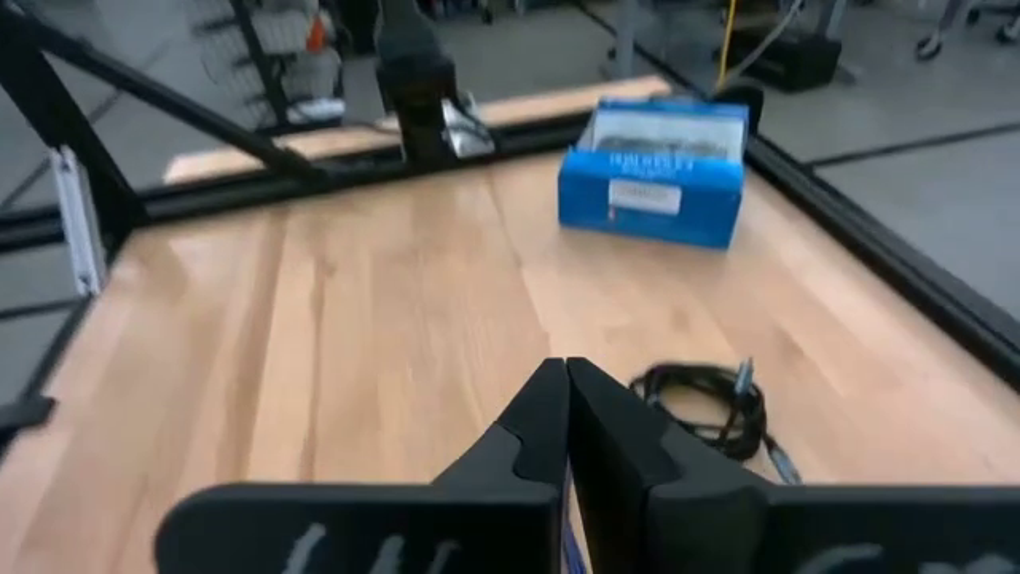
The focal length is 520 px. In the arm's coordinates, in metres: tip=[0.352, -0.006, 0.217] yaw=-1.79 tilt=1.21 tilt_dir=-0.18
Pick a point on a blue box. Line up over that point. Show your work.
Blue box: at (654, 172)
Where the gripper would land: below the picture
Offset right in the picture ~ 0.107 m
Offset up in the picture ~ 0.351 m
Picture right, in the arm's axes = (cos(yaw), sin(yaw)) = (cos(-1.79), sin(-1.79)) = (-0.217, -0.976)
Picture up, in the arm's axes = (-sin(yaw), cos(yaw)) = (0.976, -0.217)
Move = offset right * picture right + offset up * picture up = 0.107 * (-0.217, -0.976) + 0.351 * (0.976, -0.217) = (0.319, -0.181) m
Target = tip + move = (0.352, -0.006) + (0.319, -0.181) = (0.671, -0.187) m
Distance to move = sqrt(0.319**2 + (-0.181)**2) = 0.367 m
Already lined up (within 0.02 m)? 0.367 >= 0.02, so no
